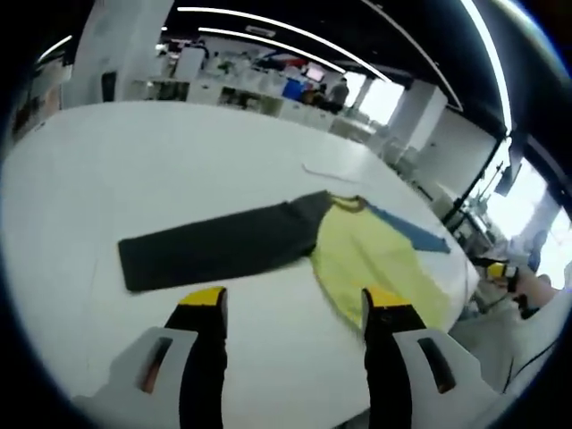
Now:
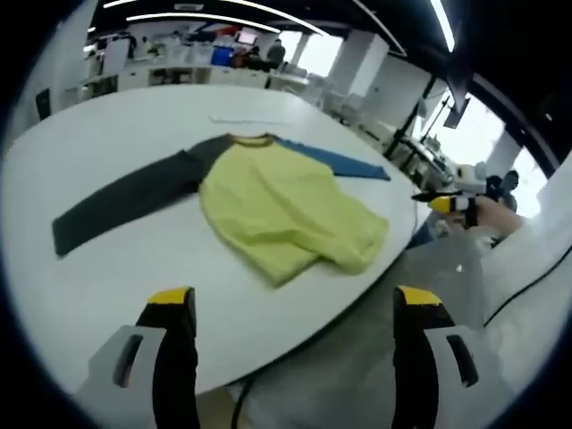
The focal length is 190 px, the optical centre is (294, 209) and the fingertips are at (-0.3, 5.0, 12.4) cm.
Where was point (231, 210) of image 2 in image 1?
[343, 283]
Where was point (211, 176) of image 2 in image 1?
[320, 240]
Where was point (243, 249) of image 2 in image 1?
[355, 323]
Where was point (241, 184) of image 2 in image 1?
[345, 253]
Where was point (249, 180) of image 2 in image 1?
[351, 248]
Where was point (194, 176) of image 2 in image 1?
[305, 238]
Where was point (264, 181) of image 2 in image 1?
[363, 251]
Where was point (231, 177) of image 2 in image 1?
[336, 244]
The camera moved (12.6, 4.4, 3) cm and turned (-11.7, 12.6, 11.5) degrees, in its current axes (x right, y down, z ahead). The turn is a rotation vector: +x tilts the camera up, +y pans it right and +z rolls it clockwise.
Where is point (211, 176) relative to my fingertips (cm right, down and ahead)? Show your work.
Match in image 1: (320, 240)
Lens distortion: too large to triangulate
Estimated depth ≈ 31.6 cm
Right of the camera ≈ -14.9 cm
Down from the camera ≈ -5.9 cm
Offset = (right, down, depth) − fingertips = (-14.9, -5.9, 31.6) − (-0.3, 5.0, 12.4) = (-14.6, -10.9, 19.2) cm
Would the fingertips close on that exact spot? no
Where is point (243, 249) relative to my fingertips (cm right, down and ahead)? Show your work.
Match in image 1: (355, 323)
Lens distortion: too large to triangulate
Estimated depth ≈ 23.9 cm
Right of the camera ≈ -6.6 cm
Down from the camera ≈ 5.3 cm
Offset = (right, down, depth) − fingertips = (-6.6, 5.3, 23.9) − (-0.3, 5.0, 12.4) = (-6.3, 0.3, 11.5) cm
Would the fingertips close on that exact spot? no
